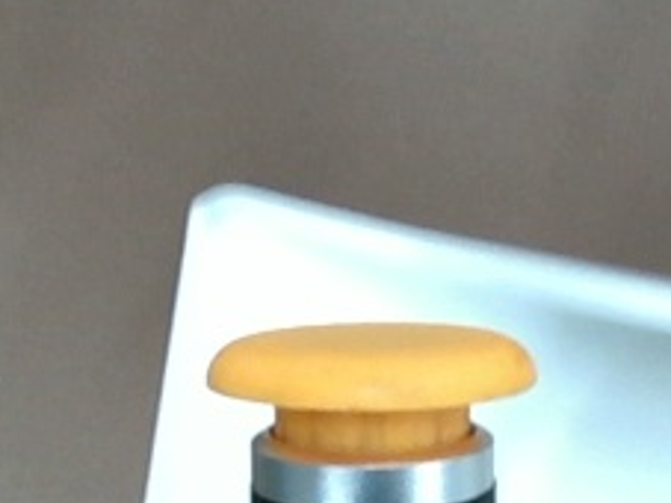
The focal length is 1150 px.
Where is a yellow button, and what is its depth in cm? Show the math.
Location: (365, 392)
Edges: (220, 392), (518, 392)
Size in the image = 518 − 220 = 298 px
Actual size ≈ 3.5 cm
Distance = focal length × actual size ÷ size in the image = 1150 × 3.5 ÷ 298 = 13.5 cm
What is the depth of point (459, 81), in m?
0.44
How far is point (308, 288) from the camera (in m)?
0.25
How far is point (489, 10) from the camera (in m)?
0.43
